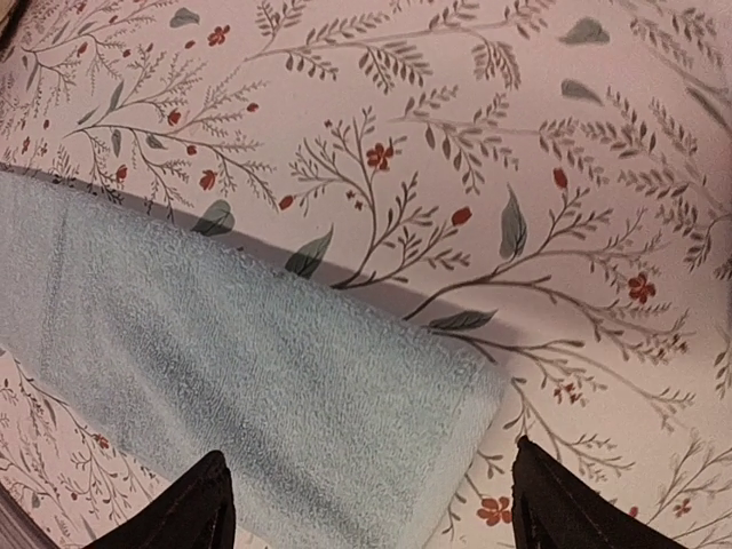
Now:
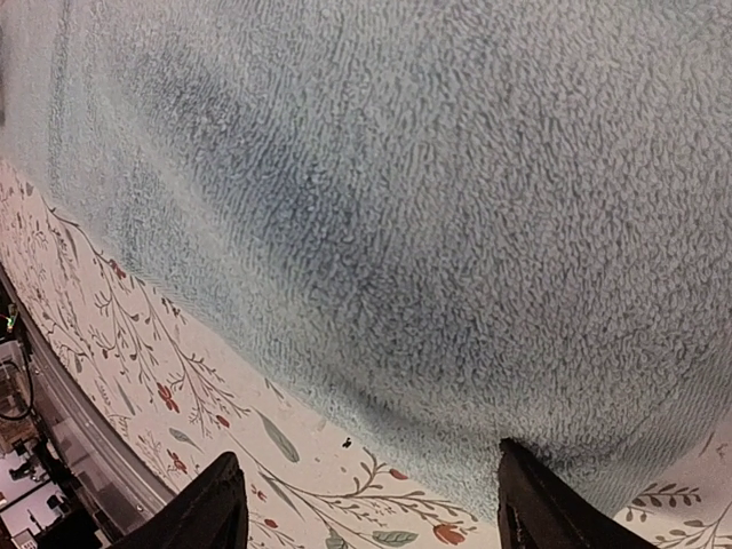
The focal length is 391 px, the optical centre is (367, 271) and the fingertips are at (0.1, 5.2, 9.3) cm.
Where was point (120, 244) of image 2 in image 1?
[117, 433]
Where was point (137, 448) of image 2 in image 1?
out of view
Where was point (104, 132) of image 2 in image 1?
[102, 356]
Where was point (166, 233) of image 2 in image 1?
[152, 432]
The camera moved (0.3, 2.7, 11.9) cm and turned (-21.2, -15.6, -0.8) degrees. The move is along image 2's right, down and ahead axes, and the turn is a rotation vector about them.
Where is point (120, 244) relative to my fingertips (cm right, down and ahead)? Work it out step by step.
Same point in image 1: (117, 433)
Lens distortion: too large to triangulate
Depth ≈ 15.7 cm
Right of the camera ≈ -11.5 cm
Down from the camera ≈ -1.3 cm
From the fingertips = (right, down, depth) - fingertips = (-11.5, -1.3, 15.7) - (0.1, 5.2, 9.3) = (-11.6, -6.5, 6.4) cm
Would closing now pinch that exact spot? no
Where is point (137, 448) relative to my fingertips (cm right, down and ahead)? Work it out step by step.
Same point in image 1: out of view, so can't triangulate
Depth ≈ 25.0 cm
Right of the camera ≈ -18.2 cm
Down from the camera ≈ 14.0 cm
From the fingertips = (right, down, depth) - fingertips = (-18.2, 14.0, 25.0) - (0.1, 5.2, 9.3) = (-18.3, 8.8, 15.7) cm
Would closing now pinch that exact spot? no
